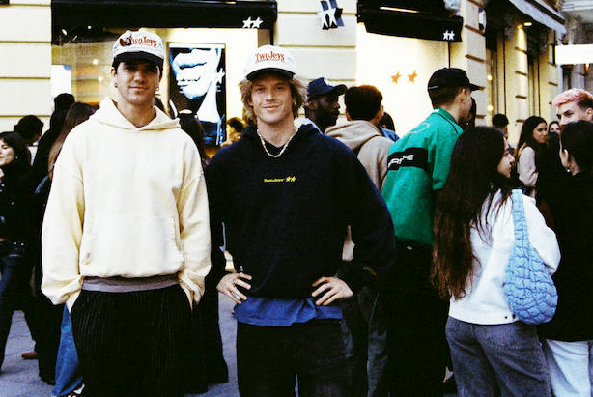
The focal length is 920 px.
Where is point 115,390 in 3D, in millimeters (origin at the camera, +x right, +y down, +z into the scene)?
(-688, 724, 3526)

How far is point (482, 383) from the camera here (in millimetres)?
4248

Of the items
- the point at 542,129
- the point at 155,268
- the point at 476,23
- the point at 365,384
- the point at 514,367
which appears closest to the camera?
the point at 155,268

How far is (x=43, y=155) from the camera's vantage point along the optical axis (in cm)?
649

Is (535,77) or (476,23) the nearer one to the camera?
(476,23)

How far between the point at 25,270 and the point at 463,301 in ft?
12.2

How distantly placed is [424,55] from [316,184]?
415 inches

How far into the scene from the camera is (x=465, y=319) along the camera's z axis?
13.6 ft

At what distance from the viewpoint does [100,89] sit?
10.9 m

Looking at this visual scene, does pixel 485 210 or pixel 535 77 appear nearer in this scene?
pixel 485 210

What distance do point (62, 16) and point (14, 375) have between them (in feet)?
16.7

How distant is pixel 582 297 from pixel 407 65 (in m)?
9.61

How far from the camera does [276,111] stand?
361 cm

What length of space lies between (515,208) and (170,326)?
62.3 inches

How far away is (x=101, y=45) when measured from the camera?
10.9m

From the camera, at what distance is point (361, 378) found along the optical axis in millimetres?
5719

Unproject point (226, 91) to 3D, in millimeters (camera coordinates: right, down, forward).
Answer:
(-902, -1381, 11738)

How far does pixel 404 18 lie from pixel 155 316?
32.1 feet

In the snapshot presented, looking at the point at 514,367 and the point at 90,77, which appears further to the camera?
the point at 90,77

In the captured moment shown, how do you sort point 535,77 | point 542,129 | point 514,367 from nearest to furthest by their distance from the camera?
point 514,367
point 542,129
point 535,77

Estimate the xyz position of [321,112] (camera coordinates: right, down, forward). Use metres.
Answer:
(0.17, -0.58, 6.23)

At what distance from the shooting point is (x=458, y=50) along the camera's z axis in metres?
13.8

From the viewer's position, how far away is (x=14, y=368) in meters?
6.93
